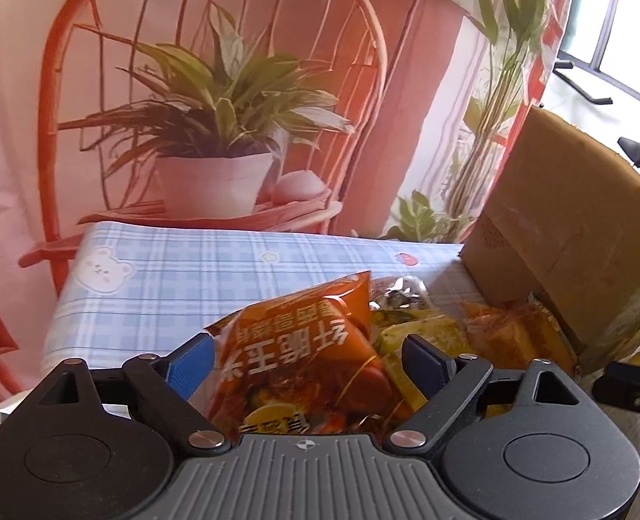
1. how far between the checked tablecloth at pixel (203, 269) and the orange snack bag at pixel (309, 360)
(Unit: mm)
Around 190 millimetres, point to point.
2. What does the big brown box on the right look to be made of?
It looks like it is made of cardboard.
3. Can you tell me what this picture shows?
A black gripper reaches toward shiny snack packages on a blue and white checked cloth, with a brown box to the right and a picture of potted plants behind.
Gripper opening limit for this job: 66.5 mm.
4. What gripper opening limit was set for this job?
The gripper opening limit is 66.5 mm.
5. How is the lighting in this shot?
Bright daylight, strongest at the upper right
